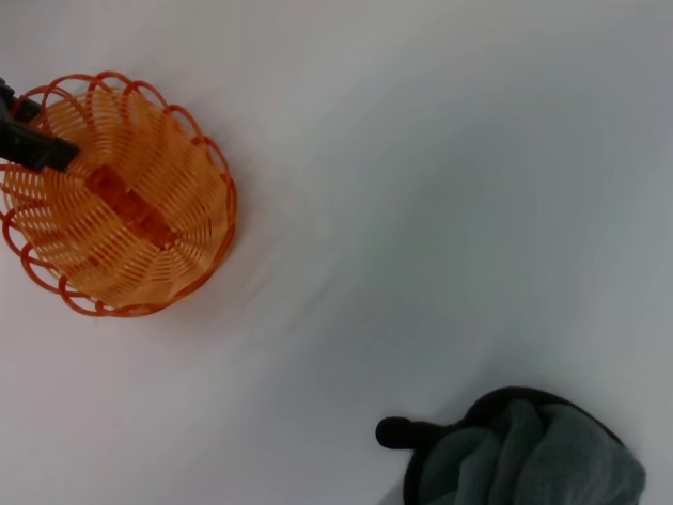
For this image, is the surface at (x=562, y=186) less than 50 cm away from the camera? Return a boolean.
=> True
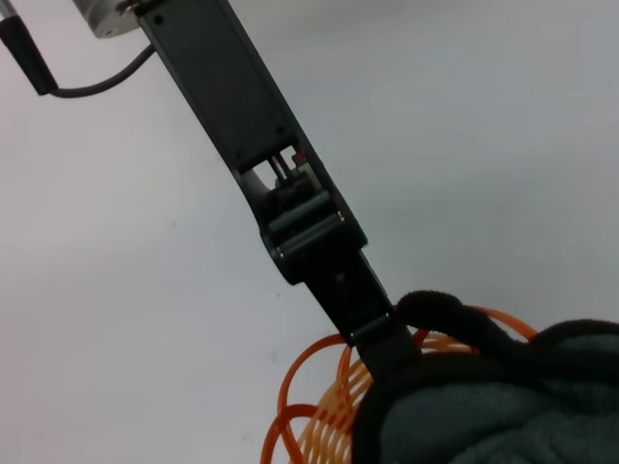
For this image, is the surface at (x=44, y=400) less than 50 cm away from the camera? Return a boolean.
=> True
